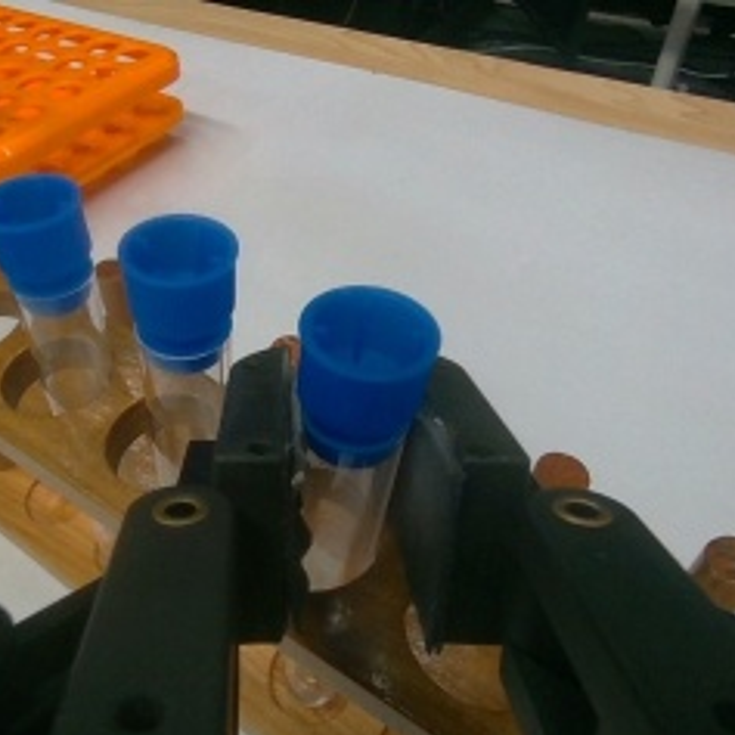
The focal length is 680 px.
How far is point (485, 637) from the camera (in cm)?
7.9
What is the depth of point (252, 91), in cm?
40.3
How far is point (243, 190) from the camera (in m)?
0.331
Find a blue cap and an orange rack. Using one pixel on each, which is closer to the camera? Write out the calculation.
Blue cap: pixel (178, 249), depth: about 8.2 cm
Orange rack: pixel (69, 79), depth: about 32.5 cm
Compare the depths: 8.2 < 32.5
Answer: blue cap
